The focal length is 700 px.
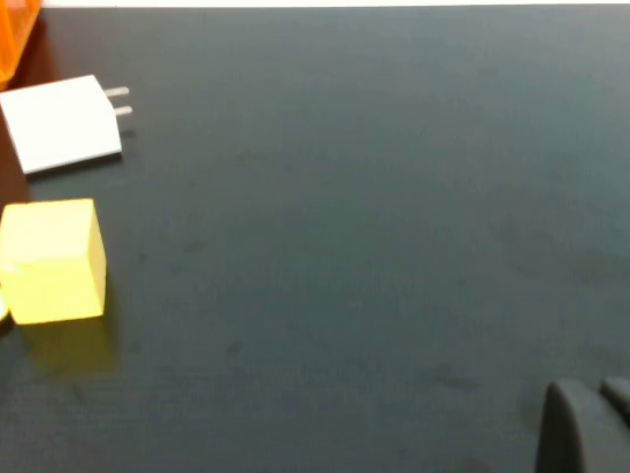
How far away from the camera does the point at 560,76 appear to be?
1.547 ft

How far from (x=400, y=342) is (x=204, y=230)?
115 millimetres

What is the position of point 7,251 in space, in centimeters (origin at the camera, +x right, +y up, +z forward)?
(-12.0, -0.6, 27.5)

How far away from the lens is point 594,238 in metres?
0.346

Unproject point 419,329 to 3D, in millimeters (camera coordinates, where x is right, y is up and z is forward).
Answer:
(45, -40, 298)

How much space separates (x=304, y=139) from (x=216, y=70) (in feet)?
0.327

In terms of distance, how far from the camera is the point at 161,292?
0.311m

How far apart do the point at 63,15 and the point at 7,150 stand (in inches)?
6.89

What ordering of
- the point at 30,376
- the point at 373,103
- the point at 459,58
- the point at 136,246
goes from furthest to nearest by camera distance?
the point at 459,58
the point at 373,103
the point at 136,246
the point at 30,376

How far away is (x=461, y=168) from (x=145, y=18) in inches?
10.89

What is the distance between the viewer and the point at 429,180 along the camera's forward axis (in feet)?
1.248

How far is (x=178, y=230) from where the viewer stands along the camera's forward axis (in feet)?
1.128

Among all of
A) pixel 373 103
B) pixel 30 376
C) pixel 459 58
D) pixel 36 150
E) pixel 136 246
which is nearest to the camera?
pixel 30 376

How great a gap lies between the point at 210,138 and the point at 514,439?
0.783 feet

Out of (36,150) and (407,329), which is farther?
(36,150)

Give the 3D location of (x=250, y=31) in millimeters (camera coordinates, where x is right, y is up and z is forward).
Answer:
(-47, 150, 513)

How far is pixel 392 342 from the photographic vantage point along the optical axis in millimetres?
292

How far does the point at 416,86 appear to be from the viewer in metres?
0.458

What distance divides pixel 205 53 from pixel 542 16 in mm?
261

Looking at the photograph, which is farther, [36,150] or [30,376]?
[36,150]

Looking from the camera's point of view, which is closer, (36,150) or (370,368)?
(370,368)

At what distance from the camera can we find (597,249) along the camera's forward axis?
340 millimetres

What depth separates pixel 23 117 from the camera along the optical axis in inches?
14.67
